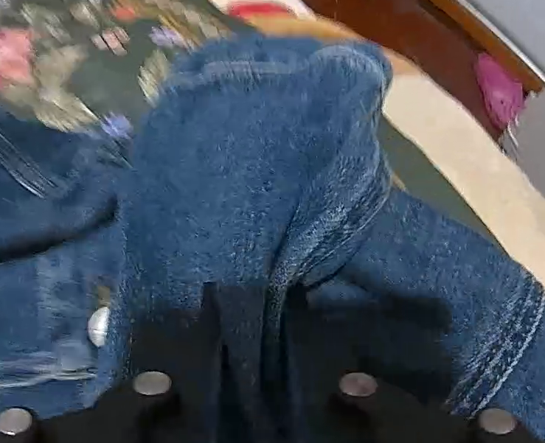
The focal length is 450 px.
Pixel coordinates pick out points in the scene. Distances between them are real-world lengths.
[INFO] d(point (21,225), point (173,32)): 138 mm.
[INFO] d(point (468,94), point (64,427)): 1167 mm.
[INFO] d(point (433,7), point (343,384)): 1329 mm.
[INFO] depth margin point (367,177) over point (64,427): 52 mm.
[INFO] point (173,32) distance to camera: 235 mm.
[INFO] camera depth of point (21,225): 164 mm.
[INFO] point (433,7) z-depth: 1151 mm.
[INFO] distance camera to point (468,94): 1044 mm.
